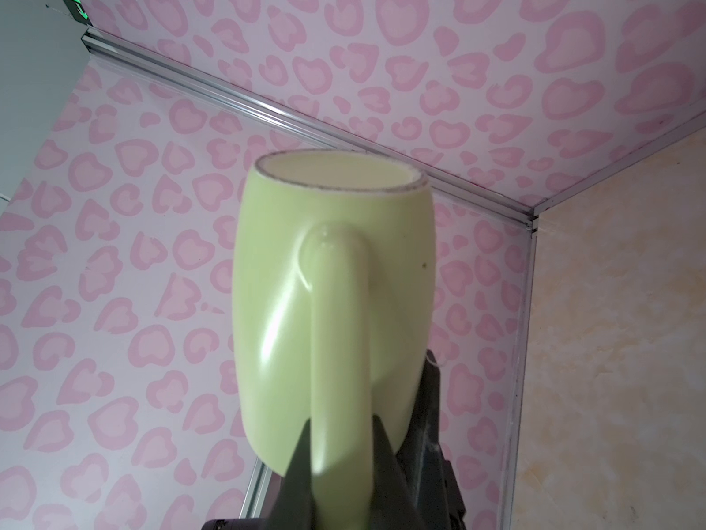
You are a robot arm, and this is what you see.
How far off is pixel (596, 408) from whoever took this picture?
~15.8 in
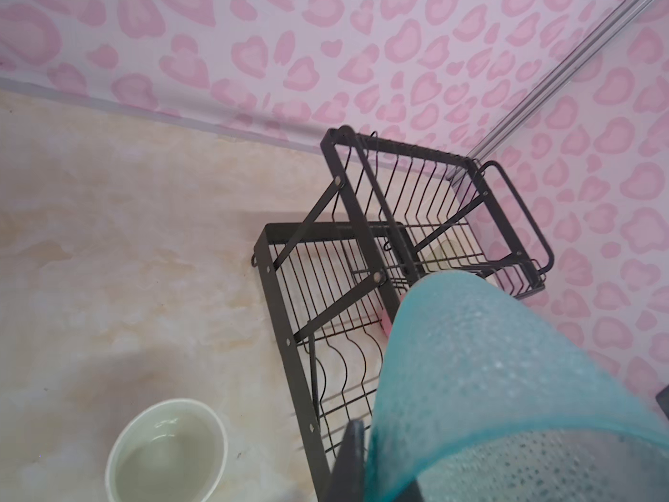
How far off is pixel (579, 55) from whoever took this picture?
~26.1 in
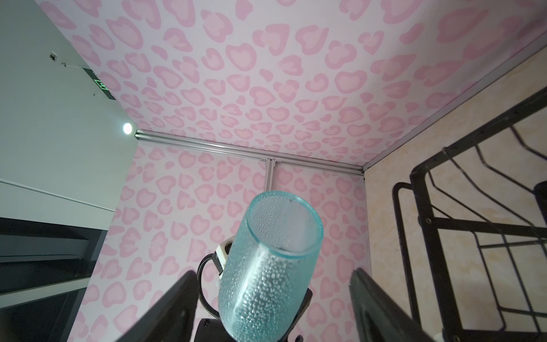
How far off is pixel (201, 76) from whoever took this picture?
~20.5 in
